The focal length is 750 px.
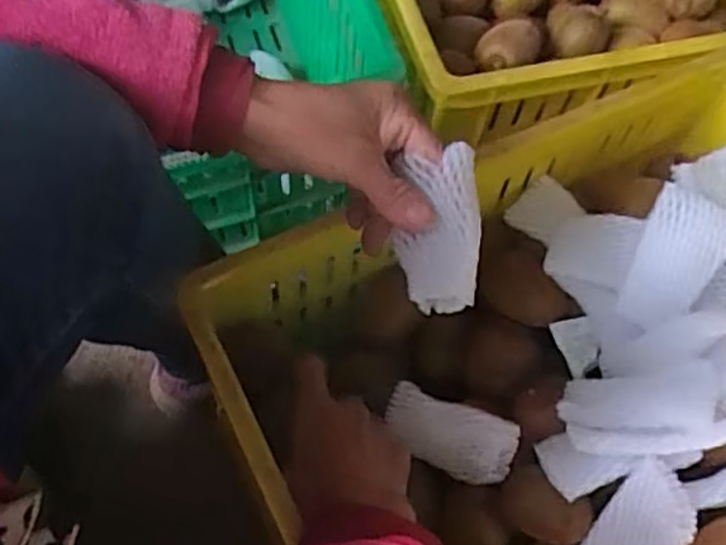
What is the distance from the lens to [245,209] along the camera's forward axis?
25.66 inches

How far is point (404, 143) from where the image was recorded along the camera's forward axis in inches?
16.53

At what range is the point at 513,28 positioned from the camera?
66.8 cm

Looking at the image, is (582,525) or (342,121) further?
(582,525)

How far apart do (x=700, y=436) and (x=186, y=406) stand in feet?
1.61

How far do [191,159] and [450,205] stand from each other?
0.28 metres

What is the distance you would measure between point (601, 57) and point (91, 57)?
401mm

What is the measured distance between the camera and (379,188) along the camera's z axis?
40.5 centimetres

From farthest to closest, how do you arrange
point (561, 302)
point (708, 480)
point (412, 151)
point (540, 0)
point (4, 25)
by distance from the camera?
point (540, 0) → point (561, 302) → point (708, 480) → point (412, 151) → point (4, 25)

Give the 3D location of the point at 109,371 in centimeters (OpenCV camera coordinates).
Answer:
(-25.2, 9.9, 74.0)

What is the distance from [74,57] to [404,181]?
178mm

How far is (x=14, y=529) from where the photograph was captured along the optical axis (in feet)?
0.84

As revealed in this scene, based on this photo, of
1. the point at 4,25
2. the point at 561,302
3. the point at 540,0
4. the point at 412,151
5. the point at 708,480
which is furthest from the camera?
the point at 540,0

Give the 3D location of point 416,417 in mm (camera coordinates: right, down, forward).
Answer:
(37, 102, 526)

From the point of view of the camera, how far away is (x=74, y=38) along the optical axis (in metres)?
0.36

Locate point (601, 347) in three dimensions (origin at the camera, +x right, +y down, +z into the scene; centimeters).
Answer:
(16.8, 5.3, 53.2)

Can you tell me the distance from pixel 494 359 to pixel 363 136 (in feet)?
0.72

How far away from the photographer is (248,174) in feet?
2.01

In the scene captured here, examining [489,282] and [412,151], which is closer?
[412,151]

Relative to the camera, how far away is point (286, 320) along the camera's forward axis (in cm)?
58.2

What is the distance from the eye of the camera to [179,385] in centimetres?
74.0

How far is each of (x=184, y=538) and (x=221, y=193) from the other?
1.178 ft
